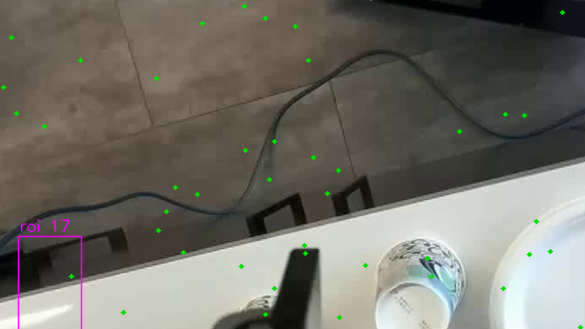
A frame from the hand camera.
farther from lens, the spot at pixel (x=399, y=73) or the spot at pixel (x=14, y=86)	spot at pixel (x=14, y=86)
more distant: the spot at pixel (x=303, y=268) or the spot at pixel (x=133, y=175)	spot at pixel (x=133, y=175)
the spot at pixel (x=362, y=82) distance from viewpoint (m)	1.46
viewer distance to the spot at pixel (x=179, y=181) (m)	1.61
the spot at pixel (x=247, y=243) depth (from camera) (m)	0.64
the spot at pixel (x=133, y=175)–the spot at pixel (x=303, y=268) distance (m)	1.56
